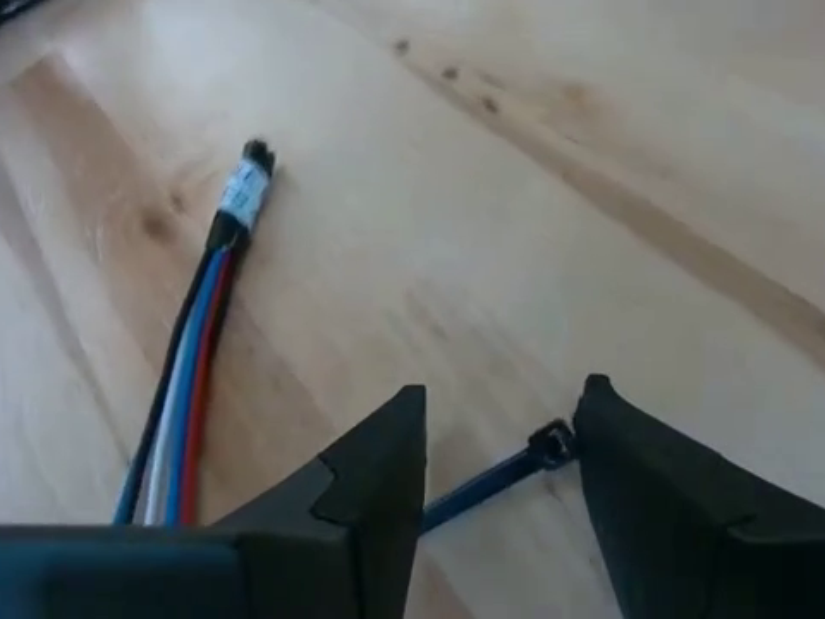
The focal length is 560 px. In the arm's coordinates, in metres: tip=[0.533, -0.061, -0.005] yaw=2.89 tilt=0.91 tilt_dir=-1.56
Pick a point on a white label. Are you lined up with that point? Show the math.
White label: pixel (243, 195)
Where the gripper would land if lowered vertically: (507, 411)
Error right in the picture ~ -0.063 m
Error up in the picture ~ 0.060 m
Picture right, in the arm's axes = (cos(yaw), sin(yaw)) = (cos(2.89), sin(2.89)) = (-0.969, 0.249)
Picture up, in the arm's axes = (-sin(yaw), cos(yaw)) = (-0.249, -0.969)
Move = error right * picture right + error up * picture up = -0.063 * (-0.969, 0.249) + 0.060 * (-0.249, -0.969) = (0.046, -0.074) m
Goal = tip + move = (0.533, -0.061) + (0.046, -0.074) = (0.579, -0.135) m
Length of the move = sqrt(0.046**2 + (-0.074)**2) = 0.087 m
Lined up (within 0.02 m)? 0.087 >= 0.02, so no
